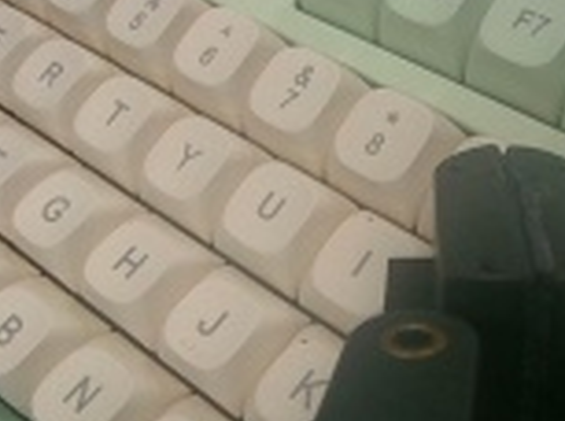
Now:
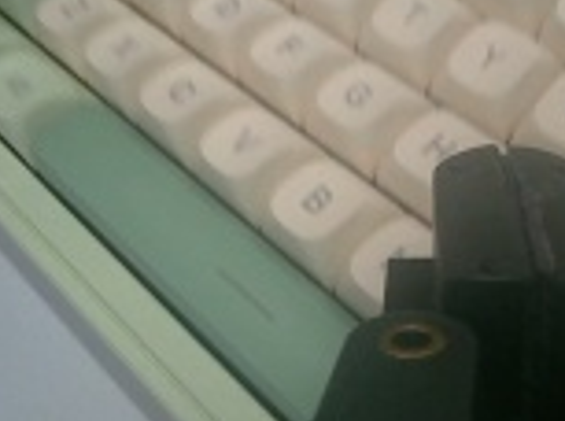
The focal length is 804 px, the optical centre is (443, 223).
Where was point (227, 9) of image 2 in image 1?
out of view
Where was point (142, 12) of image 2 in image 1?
out of view
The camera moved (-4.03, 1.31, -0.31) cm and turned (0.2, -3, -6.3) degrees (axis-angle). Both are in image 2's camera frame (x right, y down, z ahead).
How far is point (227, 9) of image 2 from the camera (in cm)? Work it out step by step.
In image 1: out of view, so can't triangulate
Depth ≈ 15.0 cm
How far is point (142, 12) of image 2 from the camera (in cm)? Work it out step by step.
In image 1: out of view, so can't triangulate
Depth ≈ 16.2 cm
